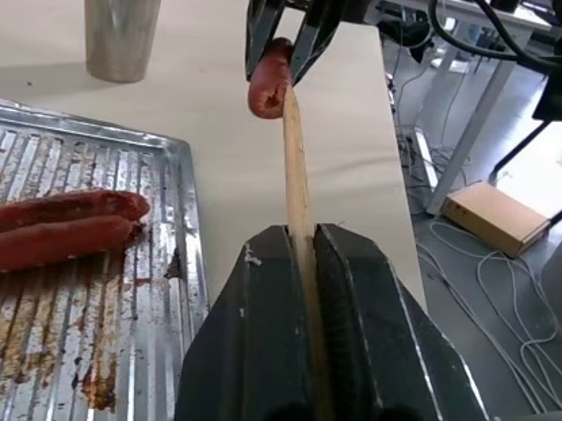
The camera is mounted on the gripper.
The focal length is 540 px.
I want to know how far the wooden skewer near 295,188 is from the surface at 371,206. Give it in cm. Round it.
=> 23 centimeters
please estimate depth for the wooden skewer near 295,188
Give it in cm. Round it.
=> 12 centimeters
how far between the surface at 58,364 and the surface at 23,241
Give it in cm. Round it.
=> 6 centimeters
How much larger is the depth of the surface at 371,206 than that of the surface at 23,241 (cm)? Round it.
=> 13 centimeters
Camera distance of the surface at 90,329 (cm)? Round it.
=> 19 centimeters
What is the true 3D distance from the surface at 90,329 to the surface at 201,244 (cm)? Round it.
=> 7 centimeters
